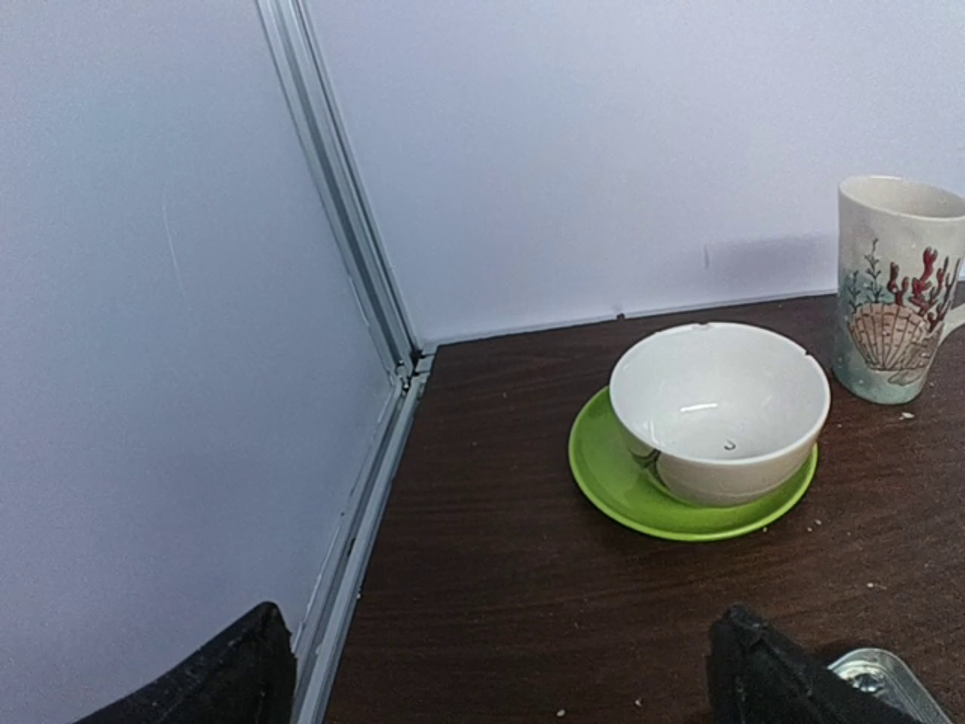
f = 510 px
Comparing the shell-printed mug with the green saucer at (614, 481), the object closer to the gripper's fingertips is the green saucer.
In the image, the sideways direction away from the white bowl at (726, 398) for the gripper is left.
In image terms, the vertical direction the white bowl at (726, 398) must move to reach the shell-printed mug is up.
